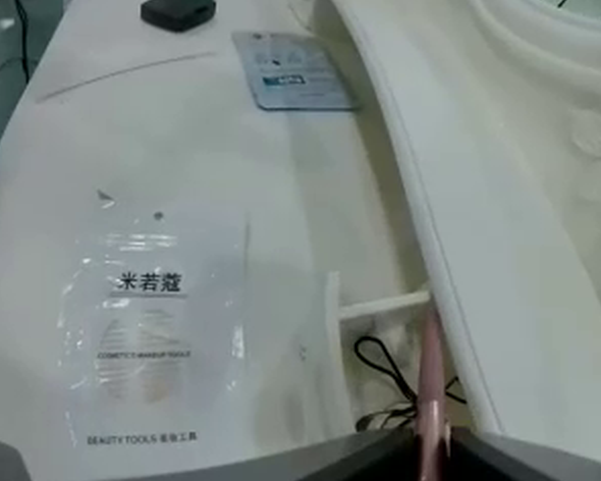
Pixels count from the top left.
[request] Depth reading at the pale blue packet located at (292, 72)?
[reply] 0.330 m
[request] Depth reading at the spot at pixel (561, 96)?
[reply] 0.161 m
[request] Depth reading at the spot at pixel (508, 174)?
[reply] 0.186 m
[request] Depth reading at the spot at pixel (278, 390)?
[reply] 0.172 m
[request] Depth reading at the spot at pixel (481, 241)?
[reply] 0.150 m
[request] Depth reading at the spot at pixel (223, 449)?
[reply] 0.154 m
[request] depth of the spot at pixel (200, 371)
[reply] 0.175 m
